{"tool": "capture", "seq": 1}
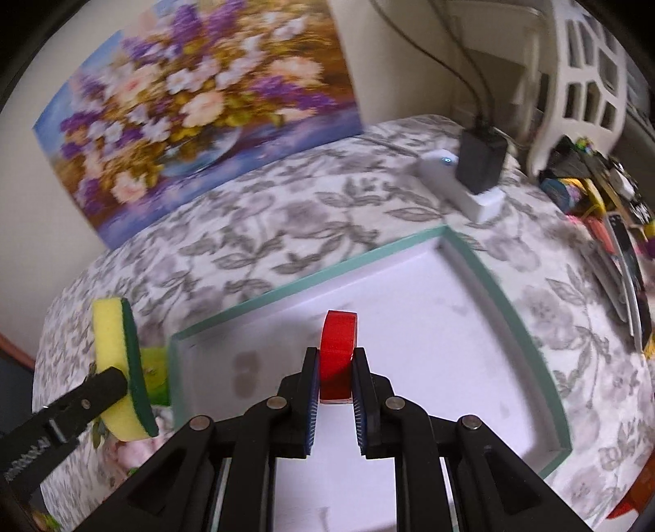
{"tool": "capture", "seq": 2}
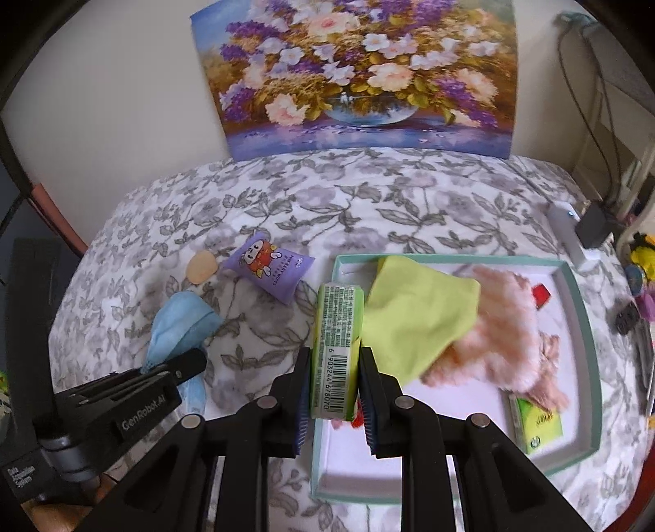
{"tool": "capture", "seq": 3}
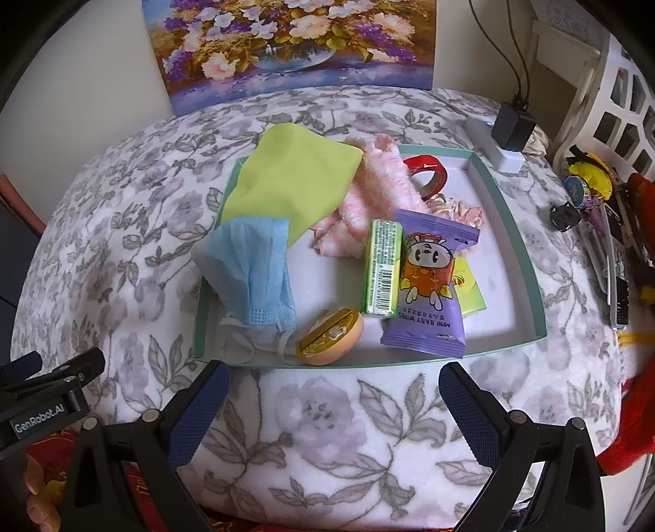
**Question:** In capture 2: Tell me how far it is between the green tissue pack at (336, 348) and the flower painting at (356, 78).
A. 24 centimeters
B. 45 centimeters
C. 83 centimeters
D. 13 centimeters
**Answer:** B. 45 centimeters

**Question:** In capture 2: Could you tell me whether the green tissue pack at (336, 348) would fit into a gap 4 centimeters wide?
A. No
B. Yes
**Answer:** B. Yes

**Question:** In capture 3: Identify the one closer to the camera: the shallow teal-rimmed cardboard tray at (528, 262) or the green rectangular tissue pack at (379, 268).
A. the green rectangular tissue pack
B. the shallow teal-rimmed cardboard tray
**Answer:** A. the green rectangular tissue pack

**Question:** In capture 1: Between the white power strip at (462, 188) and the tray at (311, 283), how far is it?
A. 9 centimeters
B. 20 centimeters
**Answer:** B. 20 centimeters

